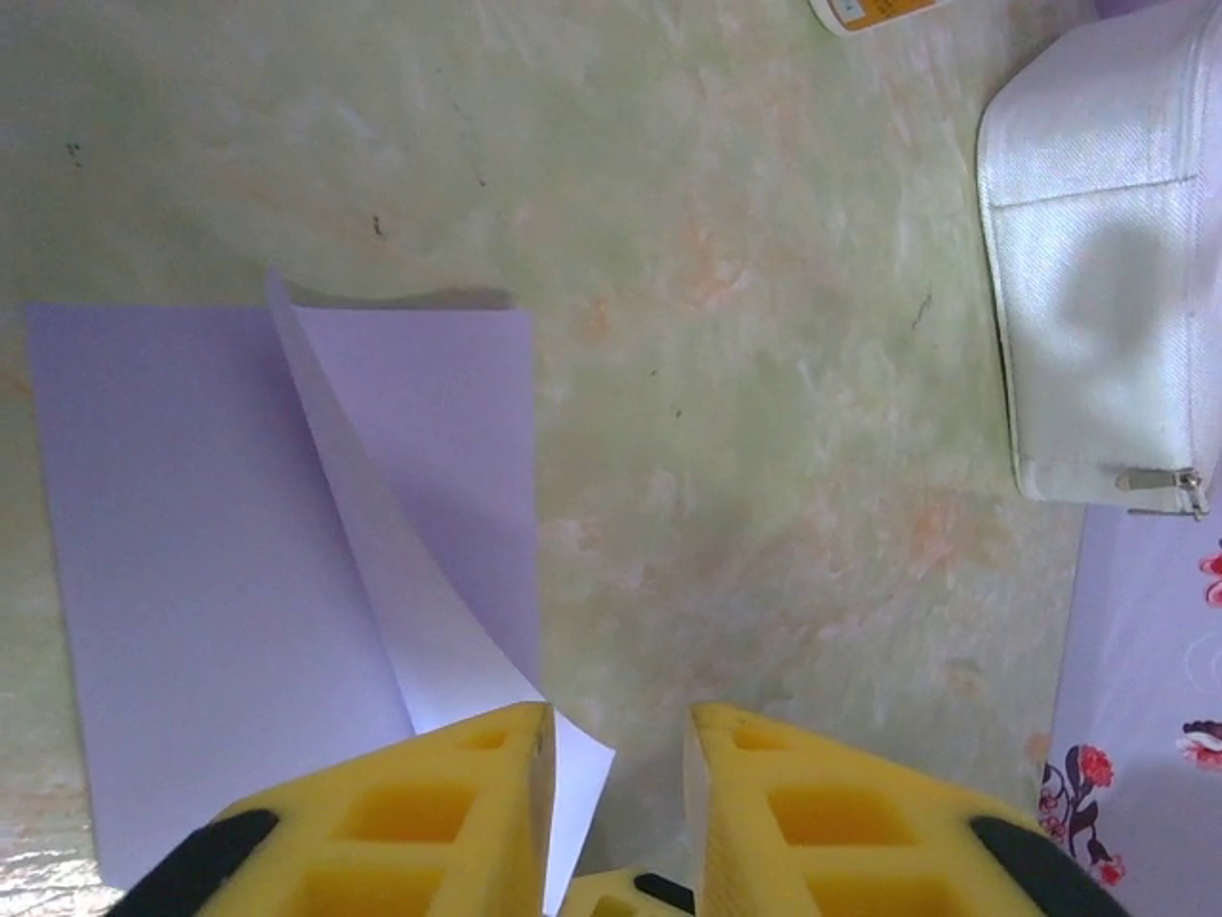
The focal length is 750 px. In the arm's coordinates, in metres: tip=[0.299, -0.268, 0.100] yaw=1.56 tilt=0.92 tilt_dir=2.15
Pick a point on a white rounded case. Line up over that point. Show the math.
White rounded case: pixel (1108, 287)
Going straight down, the gripper lands at: (314, 586)
Offset right in the image ≈ 0.377 m
Offset up in the image ≈ 0.104 m
Image right, in the arm's axes = (cos(yaw), sin(yaw)) = (cos(1.56), sin(1.56)) = (0.011, 1.000)
Image up, in the arm's axes = (-sin(yaw), cos(yaw)) = (-1.000, 0.011)
Move = offset right × image right + offset up × image up = 0.377 × (0.011, 1.000) + 0.104 × (-1.000, 0.011) = (-0.100, 0.378) m
Target = tip + move = (0.299, -0.268) + (-0.100, 0.378) = (0.199, 0.110) m
Distance to move = √((-0.100)² + 0.378²) = 0.391 m
Lined up to begin with (within 0.02 m)? 0.391 ≥ 0.02, so no
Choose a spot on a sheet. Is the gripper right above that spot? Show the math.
Sheet: pixel (193, 535)
Going straight down, the gripper lands at: (314, 586)
Offset right in the image ≈ -0.022 m
Offset up in the image ≈ 0.013 m
Image right, in the arm's axes = (cos(yaw), sin(yaw)) = (cos(1.56), sin(1.56)) = (0.011, 1.000)
Image up, in the arm's axes = (-sin(yaw), cos(yaw)) = (-1.000, 0.011)
Move = offset right × image right + offset up × image up = -0.022 × (0.011, 1.000) + 0.013 × (-1.000, 0.011) = (-0.013, -0.022) m
Target = tip + move = (0.299, -0.268) + (-0.013, -0.022) = (0.286, -0.290) m
Distance to move = √((-0.013)² + (-0.022)²) = 0.026 m
Lined up (within 0.02 m)? 0.026 ≥ 0.02, so no
